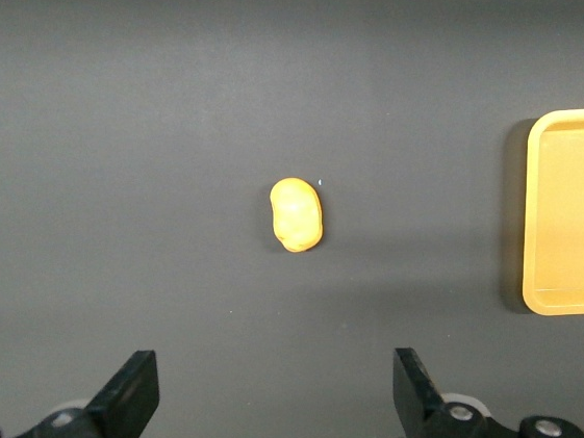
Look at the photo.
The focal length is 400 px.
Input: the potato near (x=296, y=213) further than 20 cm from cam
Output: yes
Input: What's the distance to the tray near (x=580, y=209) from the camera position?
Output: 52.0 cm, roughly.
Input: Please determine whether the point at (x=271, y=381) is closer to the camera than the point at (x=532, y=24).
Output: no
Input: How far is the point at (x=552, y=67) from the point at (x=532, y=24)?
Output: They're about 5.8 cm apart.
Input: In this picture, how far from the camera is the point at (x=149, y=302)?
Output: 57.3 cm from the camera.
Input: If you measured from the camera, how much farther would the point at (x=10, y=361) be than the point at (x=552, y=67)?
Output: Around 10.0 cm deeper.
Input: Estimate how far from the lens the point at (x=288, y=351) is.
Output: 57.7 cm, roughly.
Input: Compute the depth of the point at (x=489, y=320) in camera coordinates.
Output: 55.5 cm or so.
